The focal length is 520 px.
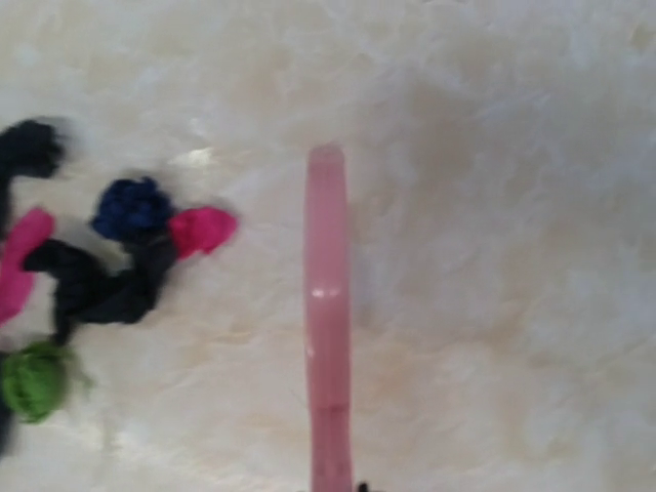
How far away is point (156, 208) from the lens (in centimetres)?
26.1

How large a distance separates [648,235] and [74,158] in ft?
1.136

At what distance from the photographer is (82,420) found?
0.268 meters

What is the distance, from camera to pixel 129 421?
0.887ft

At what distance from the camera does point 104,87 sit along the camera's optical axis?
0.902 ft

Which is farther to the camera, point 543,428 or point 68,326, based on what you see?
point 543,428

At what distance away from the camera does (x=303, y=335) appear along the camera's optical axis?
0.917ft

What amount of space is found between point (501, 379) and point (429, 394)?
1.71 inches

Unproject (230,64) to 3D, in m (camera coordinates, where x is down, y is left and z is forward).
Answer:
(-0.102, 0.052, 0.280)

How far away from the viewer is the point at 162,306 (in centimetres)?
27.4

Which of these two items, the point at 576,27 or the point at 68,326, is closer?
the point at 68,326

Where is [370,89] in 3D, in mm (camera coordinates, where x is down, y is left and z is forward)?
(-88, -27, 286)

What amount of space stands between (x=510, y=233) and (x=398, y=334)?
8.7cm

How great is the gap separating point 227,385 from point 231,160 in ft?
0.401

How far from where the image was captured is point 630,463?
0.294 meters

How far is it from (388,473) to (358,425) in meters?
0.034

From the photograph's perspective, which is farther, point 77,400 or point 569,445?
point 569,445

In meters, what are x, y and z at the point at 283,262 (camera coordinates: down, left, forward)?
(0.009, 0.021, 0.280)

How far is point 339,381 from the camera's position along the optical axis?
0.921 feet

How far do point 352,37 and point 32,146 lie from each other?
18.8 centimetres

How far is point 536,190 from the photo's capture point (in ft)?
0.956
